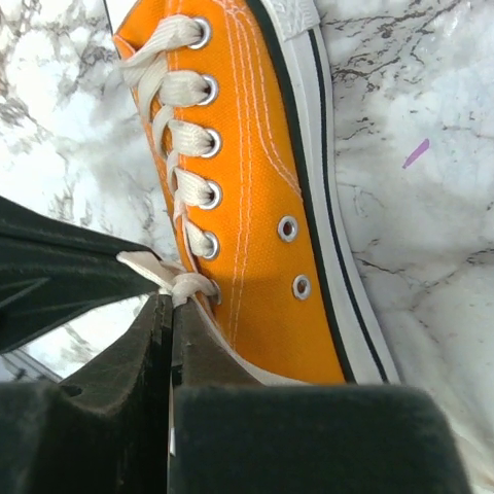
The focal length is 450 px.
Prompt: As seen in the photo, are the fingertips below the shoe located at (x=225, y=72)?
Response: yes

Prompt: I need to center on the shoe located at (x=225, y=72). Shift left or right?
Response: right

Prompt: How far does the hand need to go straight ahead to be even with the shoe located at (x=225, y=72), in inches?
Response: 2.0 inches

